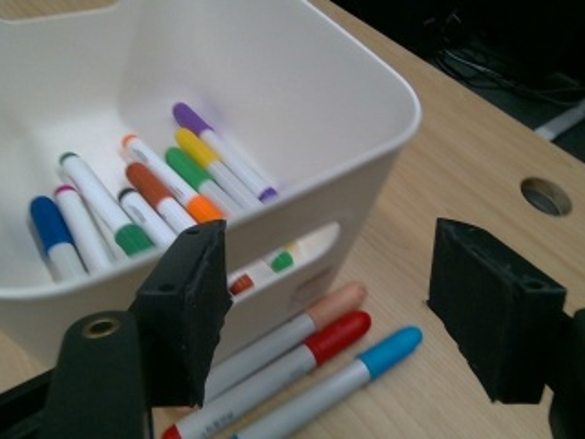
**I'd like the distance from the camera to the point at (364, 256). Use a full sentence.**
As far as I can tell, the point at (364, 256) is 11.5 inches from the camera.

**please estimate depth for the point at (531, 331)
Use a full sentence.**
Along the camera's viewing axis, the point at (531, 331) is 2.6 inches out.

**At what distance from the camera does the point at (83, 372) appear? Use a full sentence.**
Looking through the camera, the point at (83, 372) is about 2.1 inches away.

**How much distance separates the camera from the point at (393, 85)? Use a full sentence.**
The point at (393, 85) is at a depth of 7.0 inches.

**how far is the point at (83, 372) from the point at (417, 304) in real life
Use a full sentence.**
The point at (417, 304) and the point at (83, 372) sit about 9.9 inches from each other.

